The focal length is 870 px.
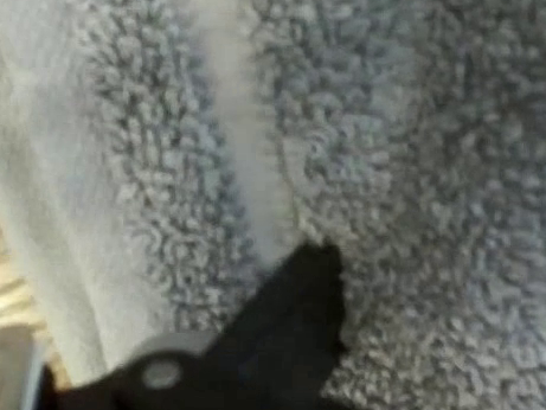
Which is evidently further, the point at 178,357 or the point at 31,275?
the point at 31,275

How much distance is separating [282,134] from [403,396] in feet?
0.203

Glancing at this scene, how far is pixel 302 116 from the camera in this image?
0.471 feet

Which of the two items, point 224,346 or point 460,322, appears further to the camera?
point 460,322

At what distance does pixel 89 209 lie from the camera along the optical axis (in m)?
0.156

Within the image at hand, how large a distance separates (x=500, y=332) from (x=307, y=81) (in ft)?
0.184

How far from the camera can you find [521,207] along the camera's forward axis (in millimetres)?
141

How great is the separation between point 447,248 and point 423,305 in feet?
0.039

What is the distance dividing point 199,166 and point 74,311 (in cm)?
4.0

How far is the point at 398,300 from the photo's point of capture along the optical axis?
0.153m

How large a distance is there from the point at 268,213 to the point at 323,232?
0.033ft

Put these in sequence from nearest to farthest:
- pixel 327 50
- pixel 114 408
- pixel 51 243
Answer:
1. pixel 114 408
2. pixel 327 50
3. pixel 51 243

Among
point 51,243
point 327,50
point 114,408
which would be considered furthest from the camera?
point 51,243

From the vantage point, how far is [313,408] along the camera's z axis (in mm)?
100

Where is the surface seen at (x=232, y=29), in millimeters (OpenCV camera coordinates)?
(-6, -28, 140)

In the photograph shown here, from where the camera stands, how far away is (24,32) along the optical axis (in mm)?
145

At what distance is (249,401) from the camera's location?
0.105m

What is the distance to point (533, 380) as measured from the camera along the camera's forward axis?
6.03 inches

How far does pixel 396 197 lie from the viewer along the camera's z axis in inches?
5.74

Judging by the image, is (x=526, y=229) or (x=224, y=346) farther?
(x=526, y=229)

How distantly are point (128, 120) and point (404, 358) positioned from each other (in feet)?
0.209

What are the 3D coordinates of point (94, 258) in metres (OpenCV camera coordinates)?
(-0.031, 0.009, 0.159)

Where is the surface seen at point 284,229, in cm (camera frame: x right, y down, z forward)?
(0.2, 0.4, 15.2)
